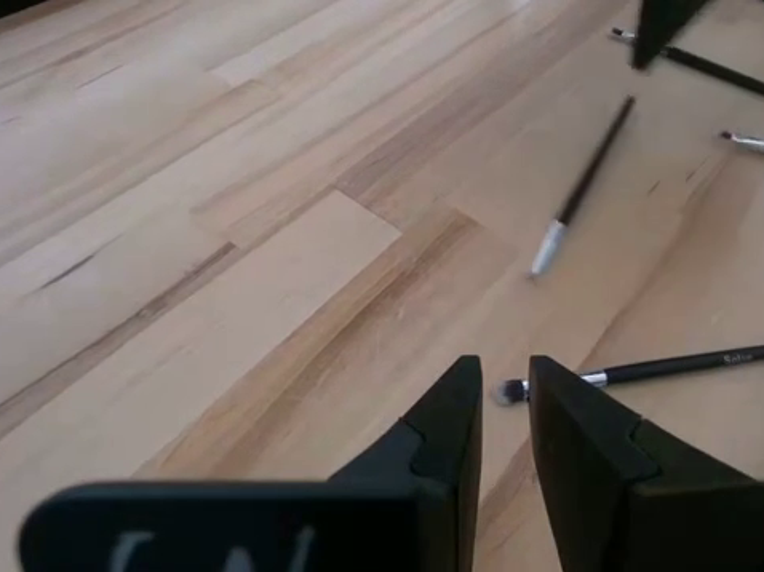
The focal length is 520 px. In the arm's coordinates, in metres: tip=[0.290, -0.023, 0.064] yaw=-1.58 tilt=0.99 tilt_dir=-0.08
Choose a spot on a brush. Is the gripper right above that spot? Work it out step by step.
Brush: at (680, 366)
Going straight down, the gripper lands at: (471, 482)
Gap right in the image ≈ 0.077 m
Gap up in the image ≈ 0.041 m
Image right, in the arm's axes = (cos(yaw), sin(yaw)) = (cos(-1.58), sin(-1.58)) = (-0.009, -1.000)
Image up, in the arm's axes = (-sin(yaw), cos(yaw)) = (1.000, -0.009)
Move = gap right × image right + gap up × image up = 0.077 × (-0.009, -1.000) + 0.041 × (1.000, -0.009) = (0.040, -0.077) m
Goal = tip + move = (0.290, -0.023) + (0.040, -0.077) = (0.330, -0.100) m
Distance to move = √(0.040² + (-0.077)²) = 0.087 m
Lined up (within 0.02 m)? 0.087 ≥ 0.02, so no
